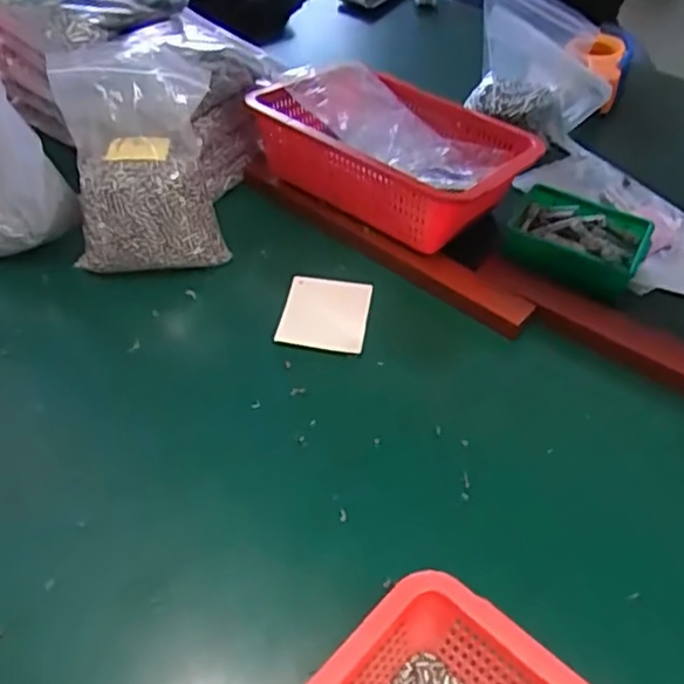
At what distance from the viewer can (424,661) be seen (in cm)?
51.5

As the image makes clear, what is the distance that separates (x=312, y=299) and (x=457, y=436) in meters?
0.223

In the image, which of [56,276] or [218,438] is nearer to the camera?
[218,438]

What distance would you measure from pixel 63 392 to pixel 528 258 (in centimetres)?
53.1

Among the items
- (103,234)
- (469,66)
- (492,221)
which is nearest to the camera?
(103,234)

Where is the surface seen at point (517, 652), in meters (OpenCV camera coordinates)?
(0.115, 0.205, 0.466)

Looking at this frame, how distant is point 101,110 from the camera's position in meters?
0.823

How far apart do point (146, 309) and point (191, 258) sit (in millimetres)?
76

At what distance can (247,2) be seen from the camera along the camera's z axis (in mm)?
1161

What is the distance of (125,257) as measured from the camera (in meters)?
0.784

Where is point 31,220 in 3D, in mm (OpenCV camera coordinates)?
(-352, -137, 802)

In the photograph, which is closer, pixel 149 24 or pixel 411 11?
pixel 149 24

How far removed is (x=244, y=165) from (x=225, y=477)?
0.425m

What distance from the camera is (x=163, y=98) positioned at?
2.373 feet

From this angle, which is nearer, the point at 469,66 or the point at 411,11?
the point at 411,11

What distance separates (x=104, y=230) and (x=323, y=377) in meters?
0.287

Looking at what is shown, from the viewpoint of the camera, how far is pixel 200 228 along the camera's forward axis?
0.785 meters

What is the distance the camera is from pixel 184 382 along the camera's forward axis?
740 mm

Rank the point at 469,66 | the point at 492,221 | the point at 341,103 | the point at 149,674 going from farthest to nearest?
the point at 469,66, the point at 492,221, the point at 341,103, the point at 149,674

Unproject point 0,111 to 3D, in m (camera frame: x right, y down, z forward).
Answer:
(-0.391, -0.264, 0.812)

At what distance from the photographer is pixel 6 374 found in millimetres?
790

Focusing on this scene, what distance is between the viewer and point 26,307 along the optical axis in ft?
2.678

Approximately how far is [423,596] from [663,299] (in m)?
0.476
